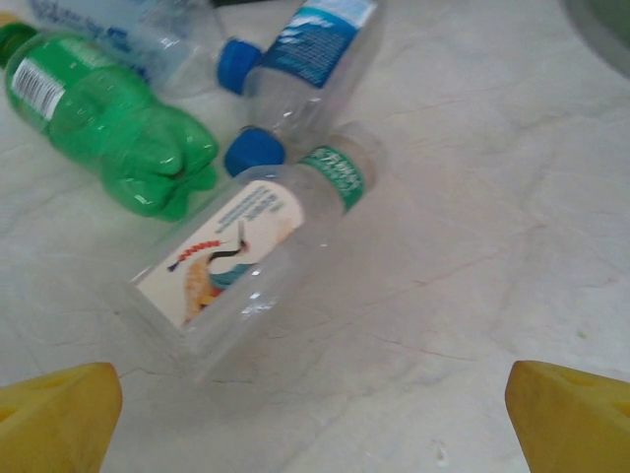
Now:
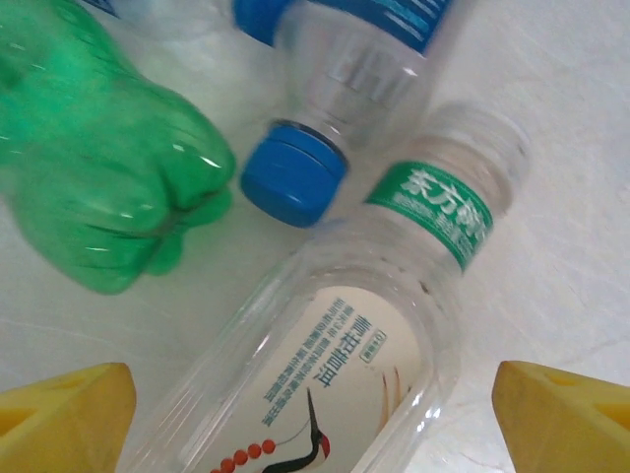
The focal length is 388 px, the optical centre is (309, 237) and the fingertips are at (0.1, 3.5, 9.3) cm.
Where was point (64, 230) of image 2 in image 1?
[126, 174]
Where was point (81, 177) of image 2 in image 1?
[136, 147]
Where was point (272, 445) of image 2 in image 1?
[218, 243]
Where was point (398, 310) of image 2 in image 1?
[293, 194]
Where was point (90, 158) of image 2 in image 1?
[140, 138]
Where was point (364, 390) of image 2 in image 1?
[269, 225]
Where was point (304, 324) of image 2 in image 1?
[242, 194]
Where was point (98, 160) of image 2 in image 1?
[144, 138]
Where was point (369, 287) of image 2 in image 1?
[279, 182]
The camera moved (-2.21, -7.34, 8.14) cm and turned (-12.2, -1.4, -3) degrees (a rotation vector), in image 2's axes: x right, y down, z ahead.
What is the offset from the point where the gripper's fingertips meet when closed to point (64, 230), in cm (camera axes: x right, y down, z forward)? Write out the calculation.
Match in image 1: (126, 174)
Lens distortion: small
Without the rotation = (126, 174) rotated by (12.2, 1.4, 3) degrees = (132, 76)
Shift in y = 76 - 230 = -154 px
Pixels from centre = 76 - 237 = -161 px
Depth = (focal length × move down - pixels from centre × move ahead) / shift = (388 × (-7.34) - (-161) × 8.14) / (-154) = (-2847.92 - (-1310.54)) / (-154) = -1537.38 / (-154) = 10.0 cm
Right of the camera = (x - centre x) × depth / focal length = (64 - 309) × 10.0 / 388 = -6.3 cm
Down from the camera = (y - centre y) × depth / focal length = (230 - 237) × 10.0 / 388 = -0.2 cm
From the fingertips = (right, down, depth) - fingertips = (-6.3, -0.2, 10.0) - (0.1, 3.5, 9.3) = (-6.4, -3.7, 0.7) cm
Between the fingers? no
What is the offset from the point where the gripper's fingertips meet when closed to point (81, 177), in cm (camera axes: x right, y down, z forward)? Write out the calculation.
Match in image 1: (136, 147)
Lens distortion: small
Without the rotation = (136, 147) rotated by (12.2, 1.4, 3) degrees = (142, 46)
Shift in y = 46 - 177 = -131 px
Pixels from centre = 46 - 237 = -191 px
Depth = (focal length × move down - pixels from centre × move ahead) / shift = (388 × (-7.34) - (-191) × 8.14) / (-131) = (-2847.92 - (-1554.74)) / (-131) = -1293.18 / (-131) = 9.9 cm
Right of the camera = (x - centre x) × depth / focal length = (81 - 309) × 9.9 / 388 = -5.8 cm
Down from the camera = (y - centre y) × depth / focal length = (177 - 237) × 9.9 / 388 = -1.5 cm
From the fingertips = (right, down, depth) - fingertips = (-5.8, -1.5, 9.9) - (0.1, 3.5, 9.3) = (-5.9, -5.0, 0.6) cm
Between the fingers? no
